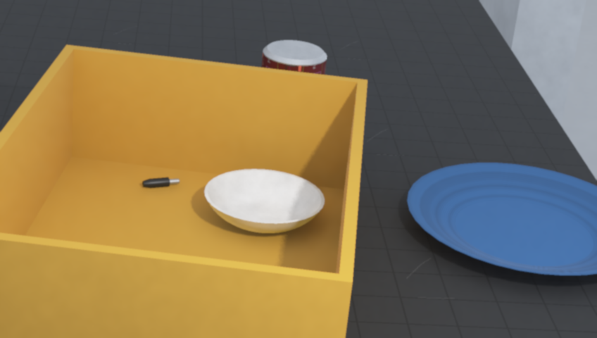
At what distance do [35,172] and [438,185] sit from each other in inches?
15.86

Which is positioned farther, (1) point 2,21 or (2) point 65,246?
(1) point 2,21

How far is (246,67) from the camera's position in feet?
4.008

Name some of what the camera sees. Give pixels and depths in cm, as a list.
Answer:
- plate [511, 216]: 124.2 cm
- plug [159, 182]: 122.2 cm

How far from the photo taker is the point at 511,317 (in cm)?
107.3

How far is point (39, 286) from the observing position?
88.2 centimetres

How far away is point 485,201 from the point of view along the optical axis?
126.8cm

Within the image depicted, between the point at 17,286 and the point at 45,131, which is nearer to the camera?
the point at 17,286

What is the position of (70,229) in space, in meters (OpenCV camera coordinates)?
(-0.208, 0.055, 1.133)

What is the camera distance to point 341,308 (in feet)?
2.856

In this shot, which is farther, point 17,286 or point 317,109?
point 317,109

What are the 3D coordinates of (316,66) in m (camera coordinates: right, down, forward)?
(0.018, -0.104, 1.259)

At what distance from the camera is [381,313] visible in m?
1.059

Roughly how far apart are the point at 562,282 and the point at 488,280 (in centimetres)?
7.0

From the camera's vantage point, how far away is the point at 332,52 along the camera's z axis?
1.646m

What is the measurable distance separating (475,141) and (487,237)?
243 millimetres

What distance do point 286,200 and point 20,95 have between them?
1.251ft

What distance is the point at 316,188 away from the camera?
1201 millimetres
